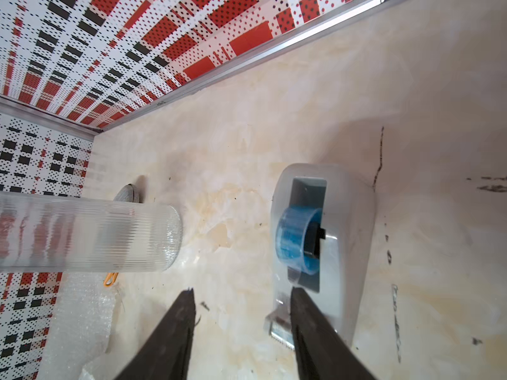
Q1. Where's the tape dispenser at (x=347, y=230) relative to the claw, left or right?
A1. To line up with the tape dispenser at (x=347, y=230), the gripper must shift right.

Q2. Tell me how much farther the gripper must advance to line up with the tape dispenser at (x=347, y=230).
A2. Moving straight along its axis, the tool tip reaches the level of the tape dispenser at (x=347, y=230) after 3.8 centimetres.

